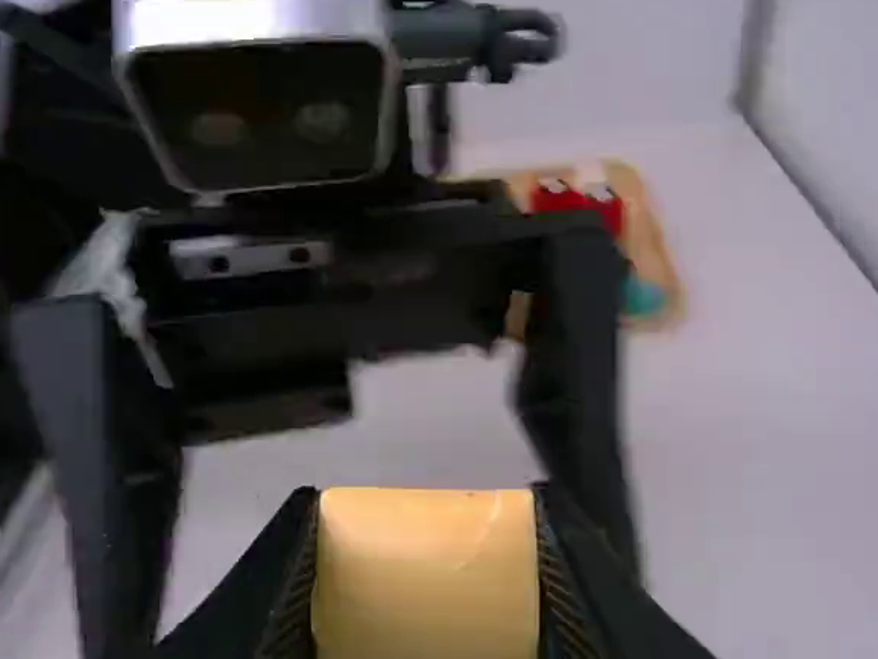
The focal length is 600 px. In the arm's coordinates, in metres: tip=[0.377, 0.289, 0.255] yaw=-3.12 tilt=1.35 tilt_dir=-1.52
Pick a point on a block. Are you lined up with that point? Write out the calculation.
Block: at (427, 576)
Going straight down, the gripper lands at: (433, 519)
Error right in the image ≈ 0.001 m
Error up in the image ≈ -0.012 m
Image right, in the arm's axes = (cos(yaw), sin(yaw)) = (cos(-3.12), sin(-3.12)) = (-1.000, -0.022)
Image up, in the arm's axes = (-sin(yaw), cos(yaw)) = (0.022, -1.000)
Move = error right × image right + error up × image up = 0.001 × (-1.000, -0.022) + (-0.012) × (0.022, -1.000) = (-0.001, 0.012) m
Goal = tip + move = (0.377, 0.289) + (-0.001, 0.012) = (0.376, 0.301) m
Length of the move = √((-0.001)² + 0.012²) = 0.012 m
Lined up (within 0.02 m)? 0.012 < 0.02, so yes
